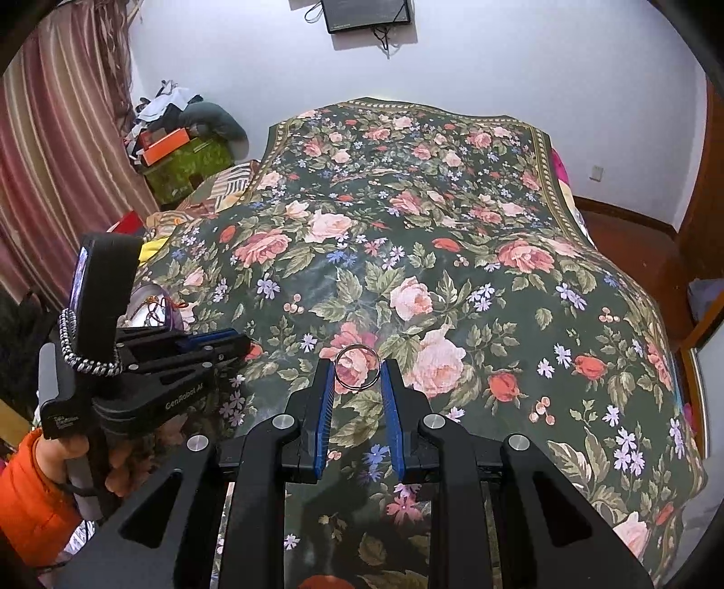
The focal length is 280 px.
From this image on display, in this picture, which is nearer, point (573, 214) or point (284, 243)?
point (284, 243)

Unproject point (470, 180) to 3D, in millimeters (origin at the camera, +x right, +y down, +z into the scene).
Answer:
(243, -246, 503)

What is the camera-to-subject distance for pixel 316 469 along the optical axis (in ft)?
0.217

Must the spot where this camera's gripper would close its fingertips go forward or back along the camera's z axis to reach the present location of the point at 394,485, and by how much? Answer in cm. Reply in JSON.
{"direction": "back", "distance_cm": 2.1}

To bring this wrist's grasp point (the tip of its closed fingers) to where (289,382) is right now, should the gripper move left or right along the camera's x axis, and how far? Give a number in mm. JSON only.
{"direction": "left", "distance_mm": 49}

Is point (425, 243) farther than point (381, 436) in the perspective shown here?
Yes

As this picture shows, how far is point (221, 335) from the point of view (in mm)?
215

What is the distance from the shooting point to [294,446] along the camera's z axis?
2.82 inches

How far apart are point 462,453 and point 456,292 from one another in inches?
6.49

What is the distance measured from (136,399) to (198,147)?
1707 mm

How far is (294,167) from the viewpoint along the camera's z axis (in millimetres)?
563

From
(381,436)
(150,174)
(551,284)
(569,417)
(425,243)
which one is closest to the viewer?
(569,417)

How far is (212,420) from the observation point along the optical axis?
18.3 centimetres

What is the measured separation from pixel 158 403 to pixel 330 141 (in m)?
0.662

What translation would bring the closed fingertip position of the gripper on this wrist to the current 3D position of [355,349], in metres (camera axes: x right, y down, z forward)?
(0.001, 0.001, 0.082)

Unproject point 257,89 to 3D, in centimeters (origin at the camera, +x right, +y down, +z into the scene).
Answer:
(-55.1, -121.2, 121.2)

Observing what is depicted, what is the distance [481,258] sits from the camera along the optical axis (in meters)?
0.228

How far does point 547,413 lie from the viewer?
101 millimetres

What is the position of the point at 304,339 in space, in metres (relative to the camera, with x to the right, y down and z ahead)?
(-0.040, 0.033, 0.225)

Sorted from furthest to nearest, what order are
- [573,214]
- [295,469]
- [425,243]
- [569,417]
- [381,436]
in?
[573,214]
[425,243]
[381,436]
[569,417]
[295,469]

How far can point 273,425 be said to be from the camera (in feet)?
0.249

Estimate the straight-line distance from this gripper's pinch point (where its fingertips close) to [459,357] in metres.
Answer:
0.070

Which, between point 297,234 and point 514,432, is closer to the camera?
point 514,432

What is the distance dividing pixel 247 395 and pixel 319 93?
61.16 inches

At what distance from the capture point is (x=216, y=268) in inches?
11.77

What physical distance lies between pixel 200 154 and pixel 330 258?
160.3cm

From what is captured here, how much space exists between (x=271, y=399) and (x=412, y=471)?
5.97 inches
